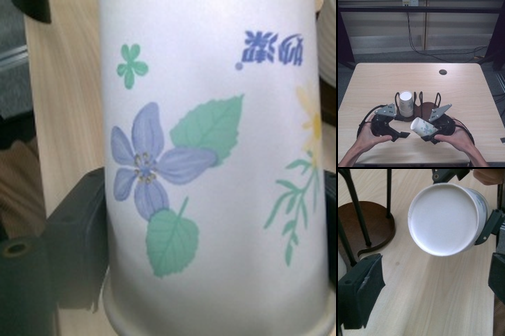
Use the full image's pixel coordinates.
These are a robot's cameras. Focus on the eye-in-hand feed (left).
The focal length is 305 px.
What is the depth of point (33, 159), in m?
0.315
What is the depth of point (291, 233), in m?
0.055
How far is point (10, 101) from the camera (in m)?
1.130
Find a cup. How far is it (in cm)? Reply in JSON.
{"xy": [216, 168], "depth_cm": 5.1}
